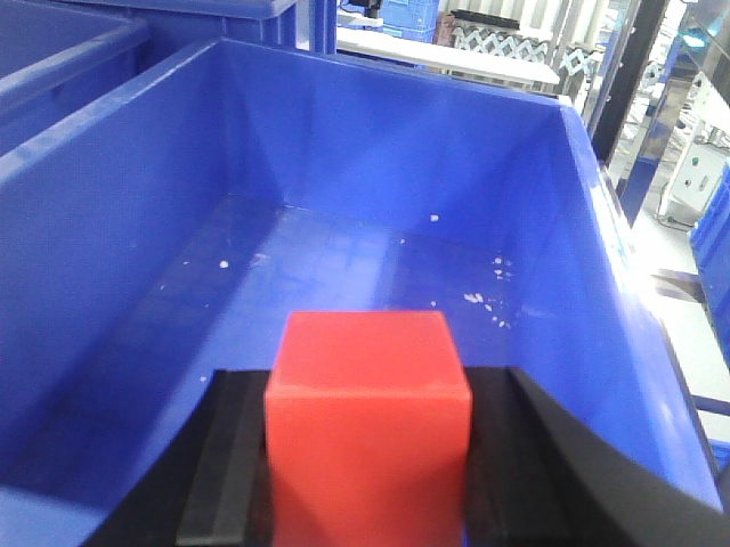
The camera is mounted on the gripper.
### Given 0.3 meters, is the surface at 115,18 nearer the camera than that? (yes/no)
no

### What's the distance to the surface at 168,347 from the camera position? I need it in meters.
0.441 meters

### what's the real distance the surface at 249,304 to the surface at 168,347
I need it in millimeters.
77 millimeters

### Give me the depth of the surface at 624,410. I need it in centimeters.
25.5 centimeters

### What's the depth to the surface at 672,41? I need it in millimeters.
796 millimeters

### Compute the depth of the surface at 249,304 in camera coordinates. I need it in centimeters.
49.1 centimeters

